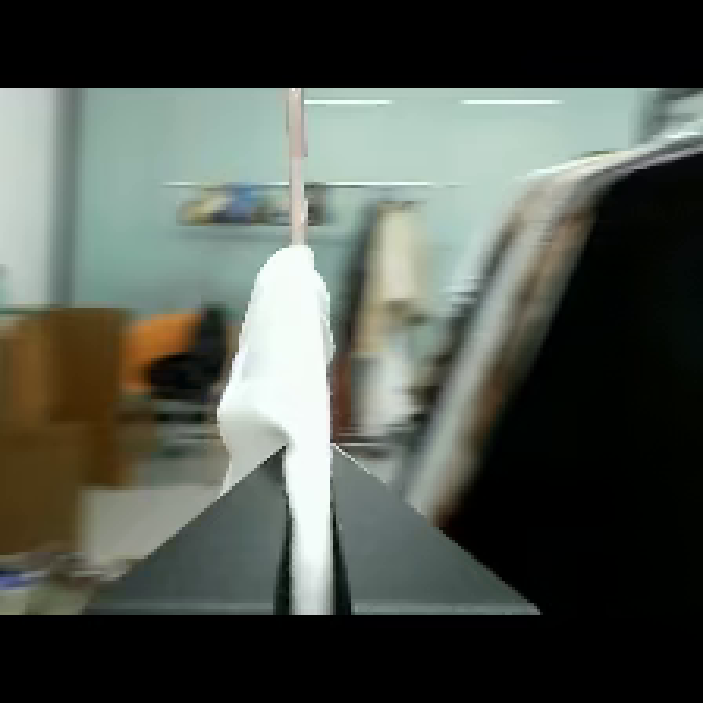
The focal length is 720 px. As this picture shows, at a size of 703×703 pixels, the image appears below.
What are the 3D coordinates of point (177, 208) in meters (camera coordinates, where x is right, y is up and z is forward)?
(-0.582, 0.815, 3.282)

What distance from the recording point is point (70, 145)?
3295mm

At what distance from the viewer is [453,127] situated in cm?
321.3

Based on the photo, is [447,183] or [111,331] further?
[447,183]

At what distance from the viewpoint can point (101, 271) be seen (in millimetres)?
3275

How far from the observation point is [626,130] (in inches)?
124.69

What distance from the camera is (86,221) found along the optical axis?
3.29m

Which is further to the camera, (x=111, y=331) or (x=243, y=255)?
(x=243, y=255)

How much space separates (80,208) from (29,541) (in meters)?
2.10

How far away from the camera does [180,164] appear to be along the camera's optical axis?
3.30 metres

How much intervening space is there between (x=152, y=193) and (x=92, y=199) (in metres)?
0.27

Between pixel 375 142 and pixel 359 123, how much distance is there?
0.11 m

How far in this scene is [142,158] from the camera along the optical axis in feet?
10.84

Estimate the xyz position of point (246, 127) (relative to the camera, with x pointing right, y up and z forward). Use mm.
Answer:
(-268, 1190, 3291)

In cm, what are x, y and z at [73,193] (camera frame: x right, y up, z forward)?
(-105.2, 88.6, 328.1)

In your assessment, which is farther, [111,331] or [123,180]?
[123,180]

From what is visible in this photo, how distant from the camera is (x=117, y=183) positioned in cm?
329.9

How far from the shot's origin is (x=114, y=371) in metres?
1.95

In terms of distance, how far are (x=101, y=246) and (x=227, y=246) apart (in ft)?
1.89

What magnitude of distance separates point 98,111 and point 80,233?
22.59 inches

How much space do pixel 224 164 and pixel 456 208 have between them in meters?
1.07
